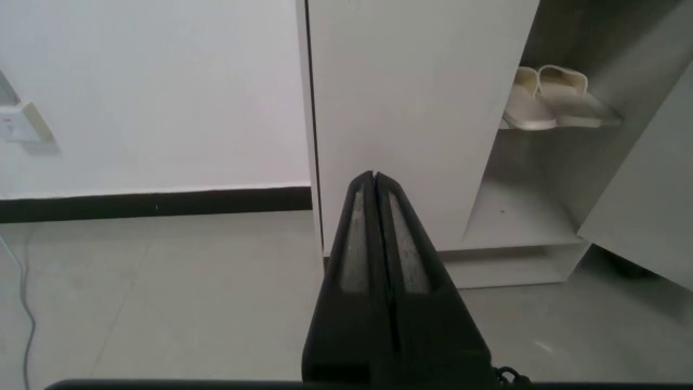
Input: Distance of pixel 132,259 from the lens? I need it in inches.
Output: 30.3 in
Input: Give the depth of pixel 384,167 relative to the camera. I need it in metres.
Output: 0.476 m
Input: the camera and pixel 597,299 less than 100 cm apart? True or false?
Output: true
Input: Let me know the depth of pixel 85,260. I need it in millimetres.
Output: 770 mm
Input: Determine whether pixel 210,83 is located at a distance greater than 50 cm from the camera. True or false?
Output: true
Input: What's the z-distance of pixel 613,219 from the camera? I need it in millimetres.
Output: 573 mm
